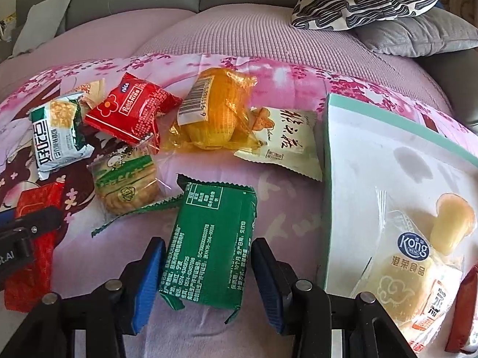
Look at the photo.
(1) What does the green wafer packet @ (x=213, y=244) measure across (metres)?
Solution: 0.040 m.
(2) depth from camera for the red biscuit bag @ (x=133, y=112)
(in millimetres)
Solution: 178 mm.
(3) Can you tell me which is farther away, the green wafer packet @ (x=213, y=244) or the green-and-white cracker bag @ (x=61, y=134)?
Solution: The green-and-white cracker bag.
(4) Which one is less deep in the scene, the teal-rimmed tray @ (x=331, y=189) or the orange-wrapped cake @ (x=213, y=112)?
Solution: The teal-rimmed tray.
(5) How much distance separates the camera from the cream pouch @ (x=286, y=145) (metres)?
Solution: 0.159 m.
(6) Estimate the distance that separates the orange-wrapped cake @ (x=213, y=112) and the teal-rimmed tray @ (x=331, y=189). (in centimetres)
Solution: 9.4 cm.
